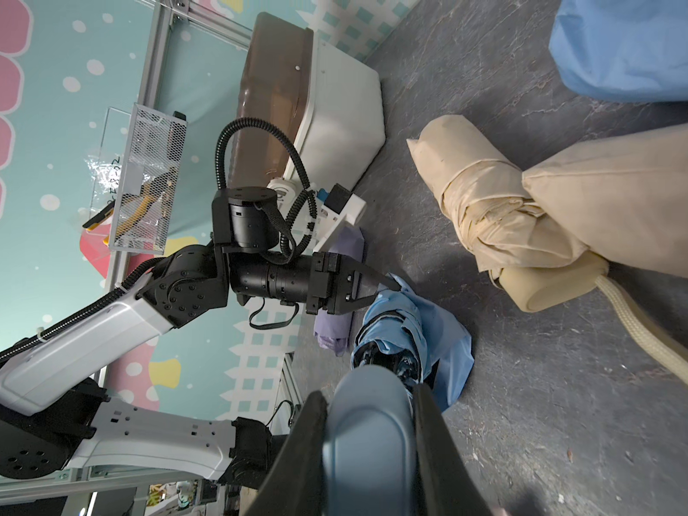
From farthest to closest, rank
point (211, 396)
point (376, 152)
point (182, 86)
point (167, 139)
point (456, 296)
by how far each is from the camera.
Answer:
point (211, 396)
point (182, 86)
point (167, 139)
point (376, 152)
point (456, 296)

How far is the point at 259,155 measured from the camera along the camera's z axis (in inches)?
18.82

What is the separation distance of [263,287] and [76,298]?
1.911ft

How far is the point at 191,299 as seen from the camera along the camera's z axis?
1.130 feet

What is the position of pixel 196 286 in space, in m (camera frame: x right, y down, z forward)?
(-0.165, 0.029, 0.338)

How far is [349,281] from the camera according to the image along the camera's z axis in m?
0.35

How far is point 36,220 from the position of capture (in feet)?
2.10

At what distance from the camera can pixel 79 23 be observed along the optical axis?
24.25 inches

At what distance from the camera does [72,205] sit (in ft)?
2.15

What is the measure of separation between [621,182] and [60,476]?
3.469 feet

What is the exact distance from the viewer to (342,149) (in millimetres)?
464

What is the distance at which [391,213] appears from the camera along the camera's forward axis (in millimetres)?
416

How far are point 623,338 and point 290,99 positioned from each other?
0.42 metres

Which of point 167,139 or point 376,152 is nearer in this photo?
point 376,152

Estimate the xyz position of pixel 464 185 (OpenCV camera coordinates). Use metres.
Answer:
(0.091, -0.051, 0.210)

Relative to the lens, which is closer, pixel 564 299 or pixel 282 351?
pixel 564 299
